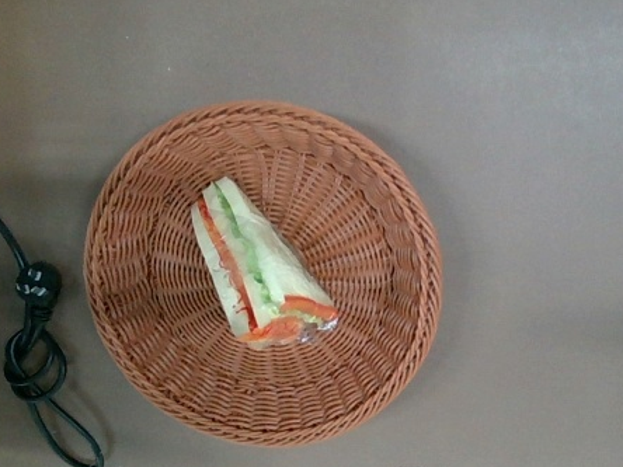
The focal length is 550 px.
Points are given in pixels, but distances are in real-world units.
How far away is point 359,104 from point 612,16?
0.675 ft

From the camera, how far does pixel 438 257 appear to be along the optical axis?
42.7cm

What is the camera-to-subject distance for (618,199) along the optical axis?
0.452 m

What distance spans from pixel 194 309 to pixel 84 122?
19.1cm

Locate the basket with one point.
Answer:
(393, 331)

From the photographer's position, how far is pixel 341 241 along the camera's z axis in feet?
1.529

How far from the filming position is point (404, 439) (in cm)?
51.2

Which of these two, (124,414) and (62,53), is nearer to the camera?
(62,53)

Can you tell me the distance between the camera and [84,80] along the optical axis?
0.483 meters

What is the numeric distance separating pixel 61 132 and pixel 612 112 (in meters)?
0.469

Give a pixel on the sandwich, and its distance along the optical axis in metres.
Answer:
[260, 264], 0.418 metres

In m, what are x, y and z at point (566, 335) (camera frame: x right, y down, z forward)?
(0.228, 0.092, 0.477)

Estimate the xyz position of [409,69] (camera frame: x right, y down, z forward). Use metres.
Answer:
(0.080, -0.133, 0.452)

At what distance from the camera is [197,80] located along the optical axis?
0.473 meters

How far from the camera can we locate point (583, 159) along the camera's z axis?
1.474 feet

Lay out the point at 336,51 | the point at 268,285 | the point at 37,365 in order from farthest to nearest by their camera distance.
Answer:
the point at 37,365, the point at 336,51, the point at 268,285

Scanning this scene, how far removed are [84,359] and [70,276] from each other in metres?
0.085

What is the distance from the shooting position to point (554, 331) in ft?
1.567

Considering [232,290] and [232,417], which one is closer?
[232,290]
